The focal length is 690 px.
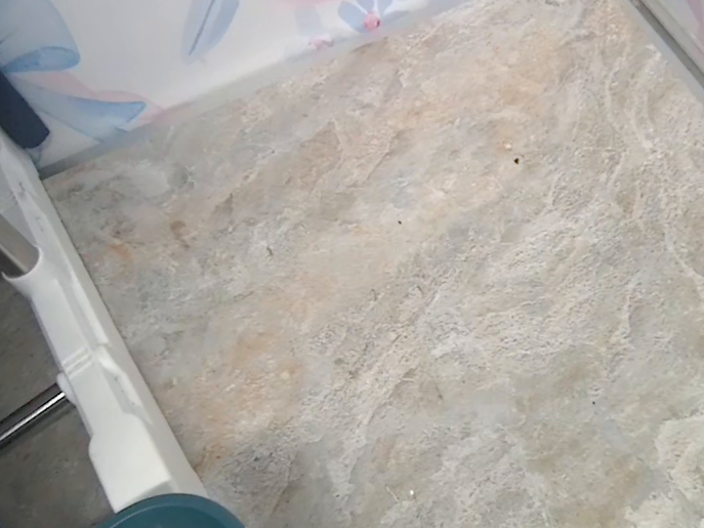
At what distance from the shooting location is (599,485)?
33.3 cm

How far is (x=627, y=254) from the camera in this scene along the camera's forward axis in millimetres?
407

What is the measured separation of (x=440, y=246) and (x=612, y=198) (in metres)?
0.117

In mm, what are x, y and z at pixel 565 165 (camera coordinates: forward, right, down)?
(462, 147, -62)

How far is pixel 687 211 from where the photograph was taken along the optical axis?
1.354 feet

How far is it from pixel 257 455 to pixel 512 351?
6.22 inches

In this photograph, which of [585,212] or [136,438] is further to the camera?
[585,212]

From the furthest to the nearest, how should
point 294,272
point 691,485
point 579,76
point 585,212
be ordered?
point 579,76
point 294,272
point 585,212
point 691,485

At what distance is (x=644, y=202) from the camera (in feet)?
1.399

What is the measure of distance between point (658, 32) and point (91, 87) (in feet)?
1.462

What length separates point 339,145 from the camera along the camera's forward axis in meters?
0.534

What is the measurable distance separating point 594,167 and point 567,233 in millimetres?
56

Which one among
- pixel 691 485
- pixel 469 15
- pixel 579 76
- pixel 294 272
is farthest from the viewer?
pixel 469 15

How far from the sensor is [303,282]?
0.469m

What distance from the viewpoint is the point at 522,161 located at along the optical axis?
1.558ft

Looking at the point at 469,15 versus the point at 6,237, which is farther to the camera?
the point at 469,15

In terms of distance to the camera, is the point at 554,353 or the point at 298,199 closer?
the point at 554,353

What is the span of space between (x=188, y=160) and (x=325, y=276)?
0.550 ft

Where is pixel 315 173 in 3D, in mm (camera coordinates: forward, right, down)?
(524, -22, -59)

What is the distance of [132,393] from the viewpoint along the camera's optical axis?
0.419 meters

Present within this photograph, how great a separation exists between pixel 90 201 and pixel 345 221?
208 millimetres

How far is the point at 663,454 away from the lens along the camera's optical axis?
0.332 m

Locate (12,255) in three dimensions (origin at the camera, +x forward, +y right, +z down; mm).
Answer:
(452, -192, -1)
